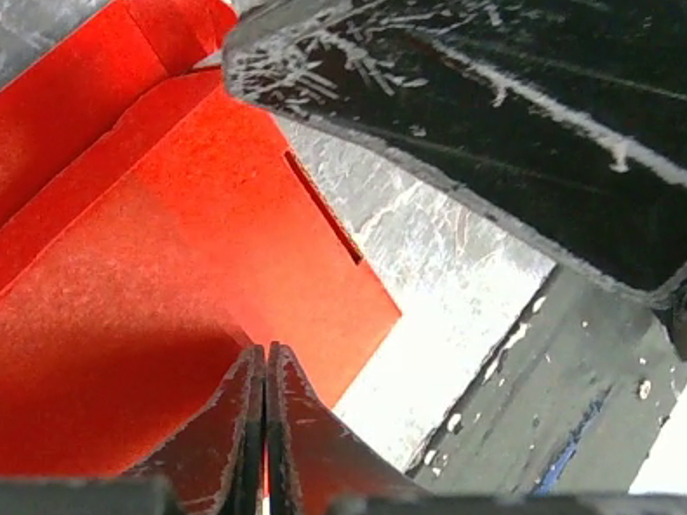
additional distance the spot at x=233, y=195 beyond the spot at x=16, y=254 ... 2.2 cm
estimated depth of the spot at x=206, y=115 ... 13.8 cm
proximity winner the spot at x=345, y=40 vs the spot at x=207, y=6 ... the spot at x=345, y=40
